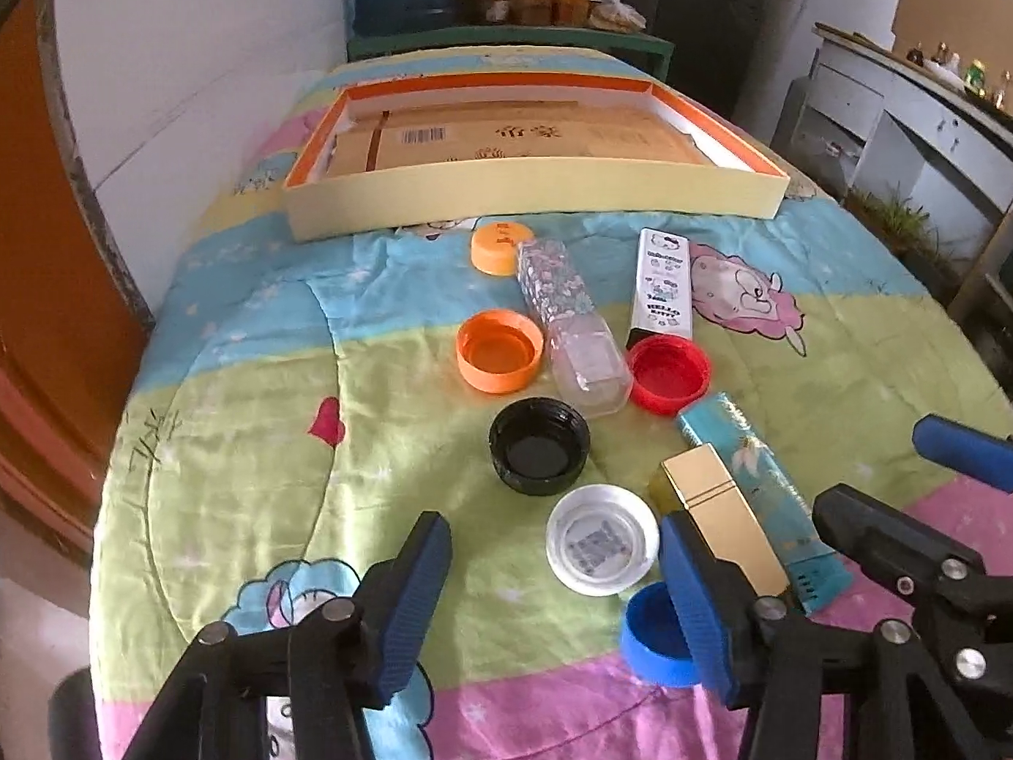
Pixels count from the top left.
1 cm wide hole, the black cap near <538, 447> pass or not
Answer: no
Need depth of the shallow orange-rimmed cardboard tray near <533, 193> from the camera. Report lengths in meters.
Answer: Depth: 0.215 m.
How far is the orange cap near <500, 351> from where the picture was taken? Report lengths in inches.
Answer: I'd estimate 6.3 in.
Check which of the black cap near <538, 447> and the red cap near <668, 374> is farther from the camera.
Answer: That would be the red cap.
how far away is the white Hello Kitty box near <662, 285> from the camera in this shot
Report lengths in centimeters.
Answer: That's 18.3 cm.
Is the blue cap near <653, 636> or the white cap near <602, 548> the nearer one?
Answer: The blue cap is closest.
